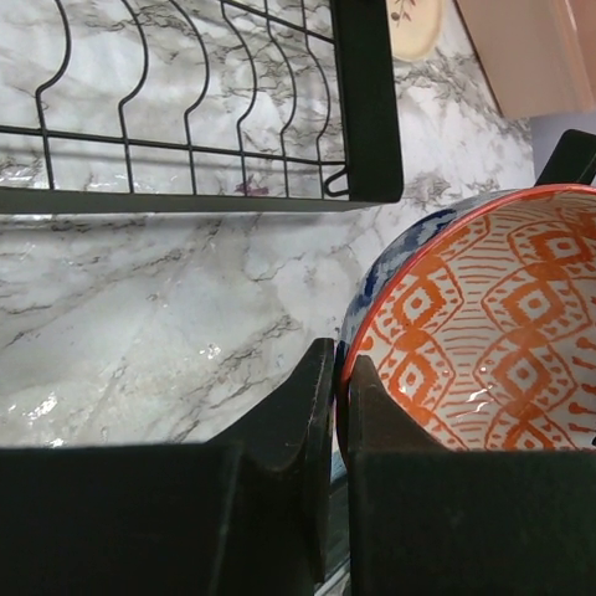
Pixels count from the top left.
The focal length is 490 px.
[INFO] gap fingertips the small red-patterned bowl @ (505, 335): 0.070 metres
[INFO] the rack @ (165, 106) L/R: Left
[INFO] distance from camera to the rack @ (165, 106): 0.278 metres
